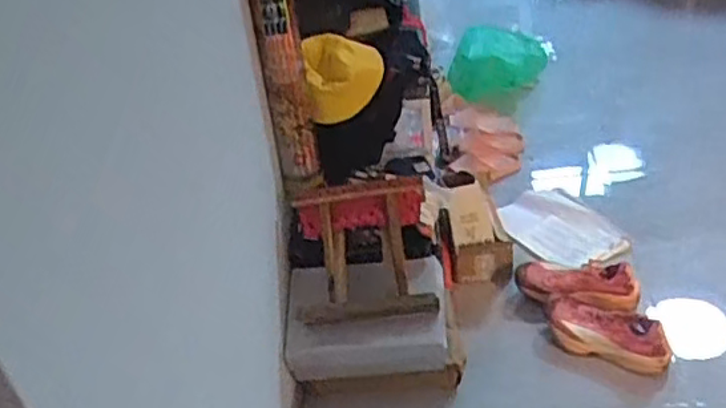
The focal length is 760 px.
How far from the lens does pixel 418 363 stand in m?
1.503

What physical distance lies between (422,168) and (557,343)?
474 mm

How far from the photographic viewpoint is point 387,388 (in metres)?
1.538

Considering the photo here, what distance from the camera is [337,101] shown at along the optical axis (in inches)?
61.63

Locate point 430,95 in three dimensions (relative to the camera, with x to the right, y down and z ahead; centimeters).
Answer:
(14.5, -23.6, 163.4)

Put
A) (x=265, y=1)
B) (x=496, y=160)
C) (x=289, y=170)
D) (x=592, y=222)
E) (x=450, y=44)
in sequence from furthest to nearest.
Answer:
(x=450, y=44), (x=496, y=160), (x=592, y=222), (x=289, y=170), (x=265, y=1)

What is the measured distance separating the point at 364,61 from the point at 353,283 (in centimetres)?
45.4

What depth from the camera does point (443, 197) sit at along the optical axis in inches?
63.56

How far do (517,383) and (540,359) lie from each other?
0.073 metres

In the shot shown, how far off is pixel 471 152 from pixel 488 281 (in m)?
0.455

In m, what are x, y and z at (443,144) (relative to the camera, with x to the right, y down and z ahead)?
(0.186, -0.138, 1.751)

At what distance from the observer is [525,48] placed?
2348 mm

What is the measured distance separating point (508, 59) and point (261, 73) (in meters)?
1.175

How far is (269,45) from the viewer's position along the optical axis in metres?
1.454

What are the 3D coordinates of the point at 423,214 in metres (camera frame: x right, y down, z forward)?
(0.123, 0.022, 1.549)

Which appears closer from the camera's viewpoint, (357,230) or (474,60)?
(357,230)

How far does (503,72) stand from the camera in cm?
244.2

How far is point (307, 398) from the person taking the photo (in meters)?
1.502

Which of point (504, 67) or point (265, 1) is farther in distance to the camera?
point (504, 67)

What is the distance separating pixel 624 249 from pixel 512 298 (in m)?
0.293

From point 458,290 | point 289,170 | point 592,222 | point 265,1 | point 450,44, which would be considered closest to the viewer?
point 265,1

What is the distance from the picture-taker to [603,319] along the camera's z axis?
160.3 cm
